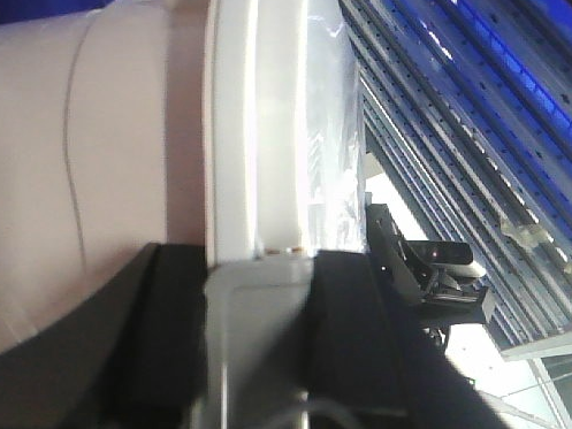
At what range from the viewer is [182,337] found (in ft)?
0.285

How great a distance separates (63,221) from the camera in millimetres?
138

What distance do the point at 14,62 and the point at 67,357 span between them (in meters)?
0.100

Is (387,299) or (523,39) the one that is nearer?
(387,299)

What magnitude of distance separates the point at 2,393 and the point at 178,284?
39 millimetres

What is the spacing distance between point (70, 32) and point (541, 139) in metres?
0.598

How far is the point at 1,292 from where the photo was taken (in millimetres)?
144

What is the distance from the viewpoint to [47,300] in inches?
5.64

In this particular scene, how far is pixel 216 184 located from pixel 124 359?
0.113 ft

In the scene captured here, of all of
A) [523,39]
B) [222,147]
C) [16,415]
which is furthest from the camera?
[523,39]

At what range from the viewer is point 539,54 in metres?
0.510

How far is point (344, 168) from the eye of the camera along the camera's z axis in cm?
18.4

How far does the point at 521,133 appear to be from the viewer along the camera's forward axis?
66.5cm

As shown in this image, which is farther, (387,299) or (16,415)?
(387,299)

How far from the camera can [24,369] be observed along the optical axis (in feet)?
0.229

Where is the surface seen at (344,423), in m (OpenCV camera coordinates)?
(0.007, 0.026, 0.076)

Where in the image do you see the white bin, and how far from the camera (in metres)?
(32, 170), 0.140 metres

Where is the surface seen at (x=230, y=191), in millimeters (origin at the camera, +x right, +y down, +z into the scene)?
(-10, -4, 102)
